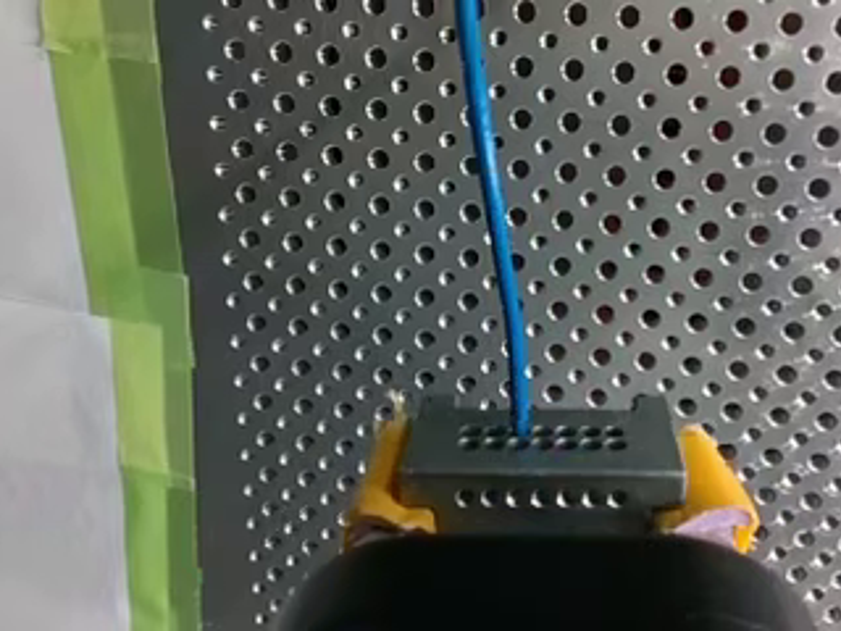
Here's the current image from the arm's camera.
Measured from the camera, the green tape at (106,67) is 33.7 cm away.
